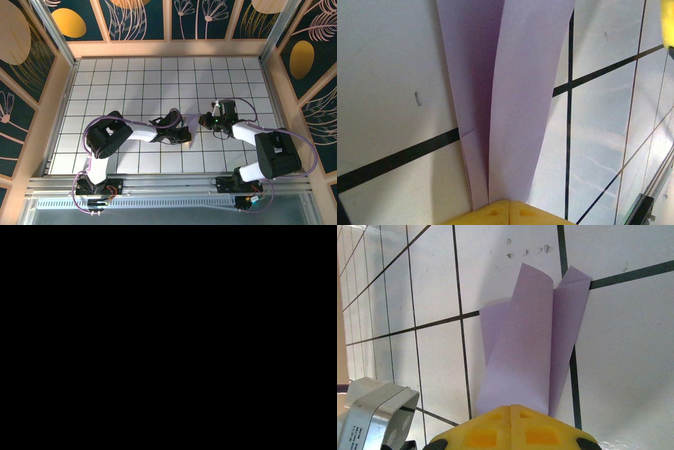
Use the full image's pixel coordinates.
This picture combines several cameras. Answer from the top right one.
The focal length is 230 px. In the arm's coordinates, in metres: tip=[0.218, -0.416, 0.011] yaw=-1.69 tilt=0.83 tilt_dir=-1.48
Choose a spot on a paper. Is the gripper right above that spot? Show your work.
Paper: pixel (521, 91)
Where the gripper would land: (502, 210)
Error right in the image ≈ 0.009 m
Error up in the image ≈ 0.047 m
Image right, in the arm's axes = (cos(yaw), sin(yaw)) = (cos(-1.69), sin(-1.69)) = (-0.119, -0.993)
Image up, in the arm's axes = (-sin(yaw), cos(yaw)) = (0.993, -0.119)
Move = error right × image right + error up × image up = 0.009 × (-0.119, -0.993) + 0.047 × (0.993, -0.119) = (0.046, -0.015) m
Target = tip + move = (0.218, -0.416) + (0.046, -0.015) = (0.264, -0.431) m
Length of the move = √(0.046² + (-0.015)²) = 0.048 m
Lined up (within 0.02 m)? 0.048 ≥ 0.02, so no
